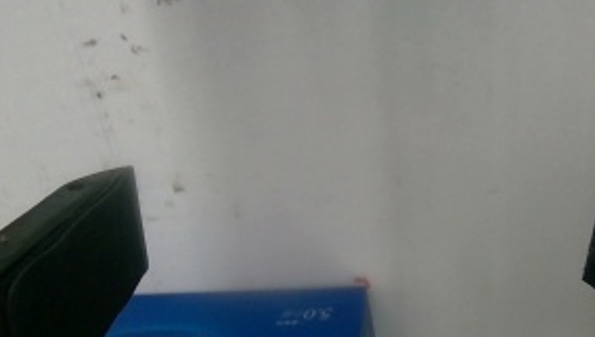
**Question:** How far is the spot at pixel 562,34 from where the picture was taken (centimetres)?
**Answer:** Roughly 22.7 centimetres.

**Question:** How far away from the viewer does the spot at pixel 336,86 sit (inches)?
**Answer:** Roughly 10.2 inches.

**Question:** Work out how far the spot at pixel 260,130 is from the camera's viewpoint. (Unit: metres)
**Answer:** Roughly 0.278 metres.

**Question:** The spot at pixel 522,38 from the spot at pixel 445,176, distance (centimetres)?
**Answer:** Roughly 8.6 centimetres.

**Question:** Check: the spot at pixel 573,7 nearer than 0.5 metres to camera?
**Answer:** Yes.

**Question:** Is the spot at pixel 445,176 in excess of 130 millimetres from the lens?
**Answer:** Yes.

